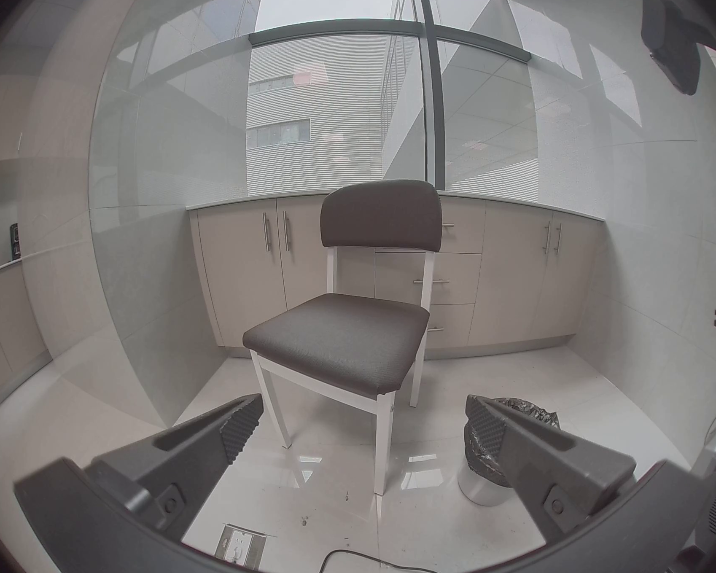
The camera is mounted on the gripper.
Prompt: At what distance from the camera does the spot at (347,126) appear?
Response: 112 cm

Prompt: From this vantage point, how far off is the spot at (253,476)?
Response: 48 cm

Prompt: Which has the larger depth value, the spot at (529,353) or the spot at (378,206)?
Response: the spot at (529,353)

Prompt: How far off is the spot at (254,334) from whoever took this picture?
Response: 45 cm

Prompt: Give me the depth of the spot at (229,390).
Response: 83 cm

